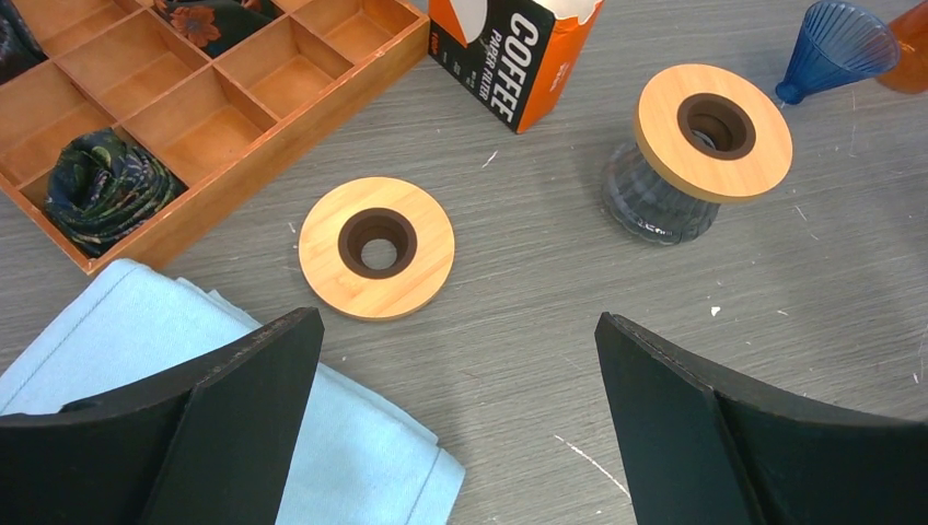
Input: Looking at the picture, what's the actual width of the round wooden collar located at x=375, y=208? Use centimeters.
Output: 11.8 centimeters.
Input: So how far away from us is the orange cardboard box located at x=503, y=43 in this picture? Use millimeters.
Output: 386 millimeters.
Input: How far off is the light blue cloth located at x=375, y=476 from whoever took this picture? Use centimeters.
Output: 28.4 centimeters.
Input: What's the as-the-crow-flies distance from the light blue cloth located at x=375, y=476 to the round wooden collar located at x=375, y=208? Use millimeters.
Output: 198 millimeters.
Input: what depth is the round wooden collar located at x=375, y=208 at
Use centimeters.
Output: 37.9 centimeters.
